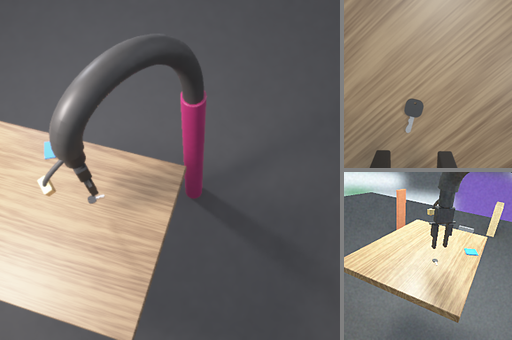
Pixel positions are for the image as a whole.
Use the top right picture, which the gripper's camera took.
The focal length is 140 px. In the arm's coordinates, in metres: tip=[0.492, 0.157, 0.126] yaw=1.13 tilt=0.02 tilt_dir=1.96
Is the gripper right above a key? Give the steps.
Key: at (413, 111)
Spot straight below the gripper: (413, 119)
Offset right in the picture ≈ -0.002 m
Offset up in the picture ≈ 0.013 m
Picture right, in the arm's axes = (cos(yaw), sin(yaw)) = (cos(1.13), sin(1.13)) = (0.427, 0.904)
Picture up, in the arm's axes = (-sin(yaw), cos(yaw)) = (-0.904, 0.427)
Move = offset right × picture right + offset up × picture up = -0.002 × (0.427, 0.904) + 0.013 × (-0.904, 0.427) = (-0.013, 0.004) m
New position = tip + move = (0.492, 0.157) + (-0.013, 0.004) = (0.479, 0.161) m
Distance to move = √((-0.013)² + 0.004²) = 0.014 m
Lined up (within 0.02 m)? 0.014 < 0.02, so yes
